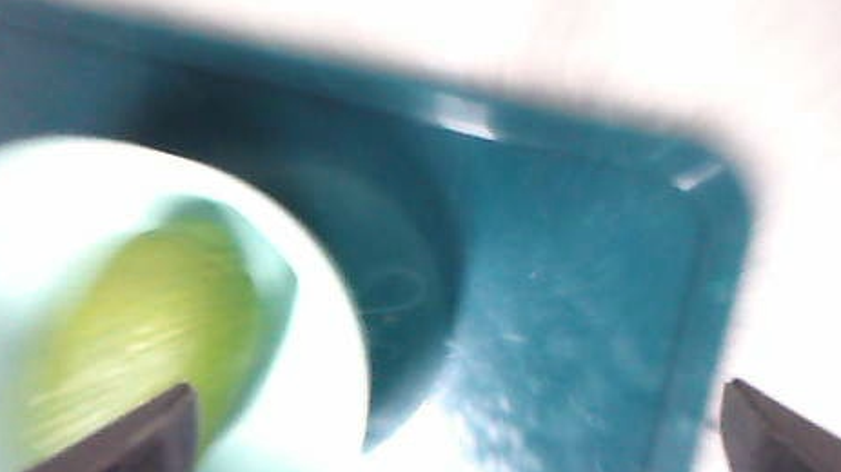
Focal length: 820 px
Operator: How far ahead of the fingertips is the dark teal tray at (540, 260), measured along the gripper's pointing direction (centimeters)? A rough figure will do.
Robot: Counting only the direction the gripper points, the dark teal tray at (540, 260) is ahead of the jaw tips by 11 cm.
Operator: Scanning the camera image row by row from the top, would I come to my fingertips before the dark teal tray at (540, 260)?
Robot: No.
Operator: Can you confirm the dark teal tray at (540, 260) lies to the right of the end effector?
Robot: yes
